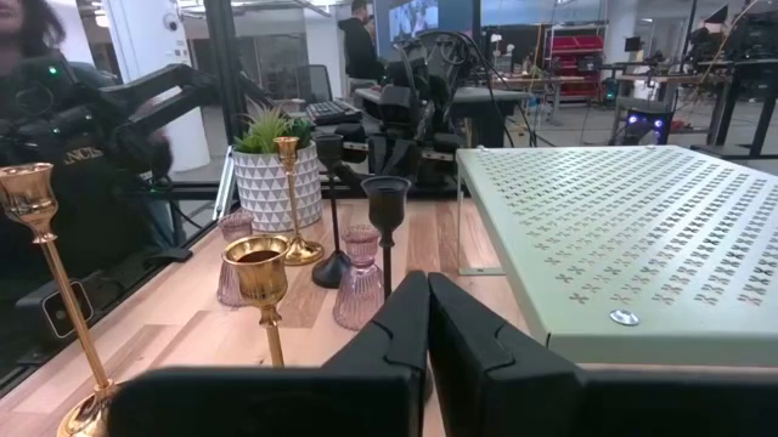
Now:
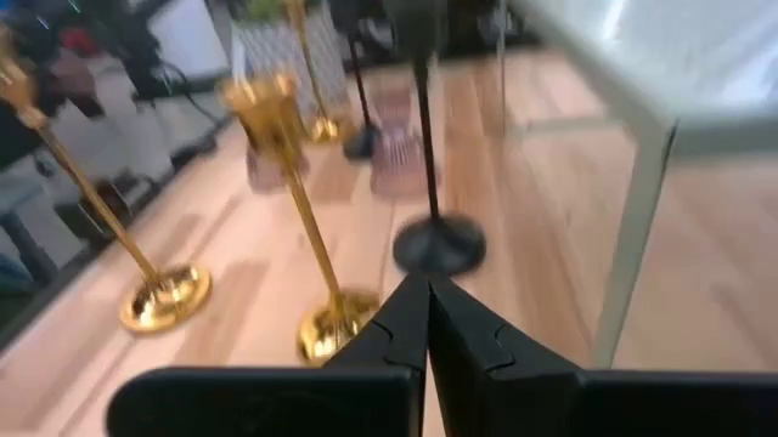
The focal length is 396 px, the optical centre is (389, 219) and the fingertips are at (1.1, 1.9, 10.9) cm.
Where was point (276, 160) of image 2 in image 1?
[259, 307]
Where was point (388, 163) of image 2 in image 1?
[352, 294]
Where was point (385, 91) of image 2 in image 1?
[356, 225]
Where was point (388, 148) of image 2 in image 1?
[353, 280]
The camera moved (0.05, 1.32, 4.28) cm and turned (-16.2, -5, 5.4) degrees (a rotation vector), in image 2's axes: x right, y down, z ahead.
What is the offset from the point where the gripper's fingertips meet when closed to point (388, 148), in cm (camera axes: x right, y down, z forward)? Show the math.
Match in image 1: (353, 280)
Lens distortion: small
Without the rotation = (353, 280) rotated by (16.2, 5, -5.4) degrees = (388, 169)
Disparity in y = 169 - 148 = 21 px
Pixels from centre = 169 - 219 = -50 px
Depth = (focal length * move down - pixels from centre * move ahead) / disparity = (396 * 1.32 - (-50) * 4.28) / 21 = (522.72 - (-214)) / 21 = 736.72 / 21 = 35.1 cm
Right of the camera = (x - centre x) * depth / focal length = (388 - 389) * 35.1 / 396 = -0.1 cm
Down from the camera = (y - centre y) * depth / focal length = (148 - 219) * 35.1 / 396 = -6.3 cm
From the fingertips = (right, down, depth) - fingertips = (-0.1, -6.3, 35.1) - (1.1, 1.9, 10.9) = (-1.2, -8.2, 24.2) cm
Between the fingers? no
